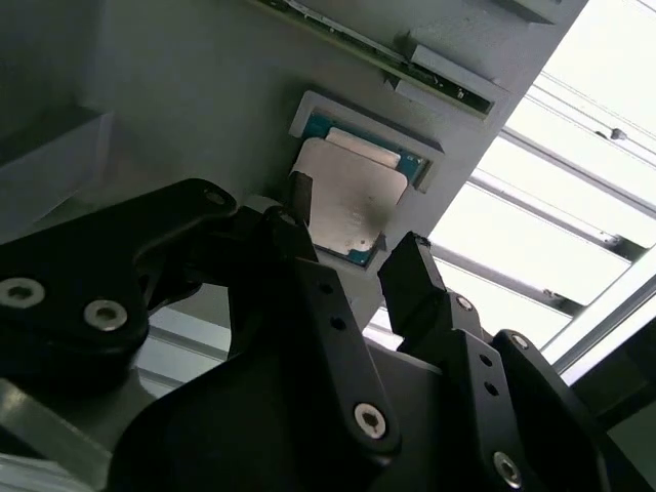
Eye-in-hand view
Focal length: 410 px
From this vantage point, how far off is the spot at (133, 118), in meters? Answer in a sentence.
In this image, the depth of the spot at (133, 118) is roughly 0.160 m.

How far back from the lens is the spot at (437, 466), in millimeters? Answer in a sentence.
From where the picture was taken, the spot at (437, 466) is about 67 mm away.

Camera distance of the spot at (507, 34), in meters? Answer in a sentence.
The z-distance from the camera to the spot at (507, 34) is 0.138 m.

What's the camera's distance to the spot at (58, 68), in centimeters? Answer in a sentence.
In camera coordinates, the spot at (58, 68) has a depth of 15.1 cm.

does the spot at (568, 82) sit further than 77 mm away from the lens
Yes

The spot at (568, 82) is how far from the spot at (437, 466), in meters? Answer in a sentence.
The spot at (437, 466) and the spot at (568, 82) sit about 0.151 m from each other.

